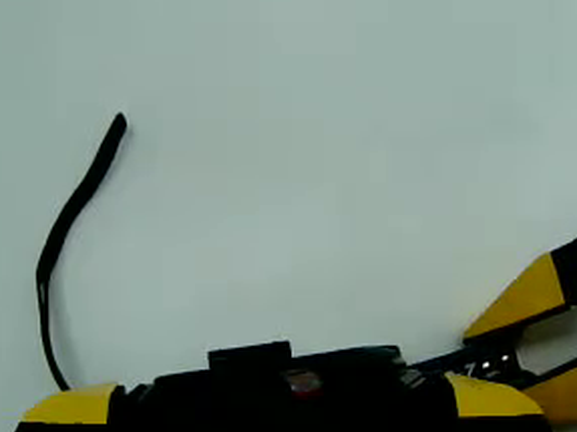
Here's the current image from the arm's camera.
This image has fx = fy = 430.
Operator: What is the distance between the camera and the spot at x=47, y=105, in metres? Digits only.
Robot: 0.215
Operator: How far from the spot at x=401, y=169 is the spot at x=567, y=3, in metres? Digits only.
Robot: 0.232
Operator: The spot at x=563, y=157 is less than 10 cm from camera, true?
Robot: No
